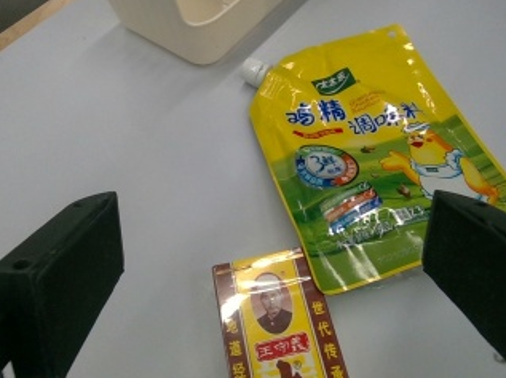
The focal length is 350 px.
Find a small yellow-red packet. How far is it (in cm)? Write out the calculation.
Location: (280, 340)
Edges: (223, 330), (328, 311)
Size in the image = √((328 − 223)² + (330 − 311)²) = 107 px
Real size ≈ 5.7 cm
Distance from the camera = focal length × real size ÷ size in the image = 350 × 5.7 ÷ 107 = 18.6 cm
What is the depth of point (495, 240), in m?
0.070
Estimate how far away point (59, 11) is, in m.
0.374
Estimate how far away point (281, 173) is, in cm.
23.2
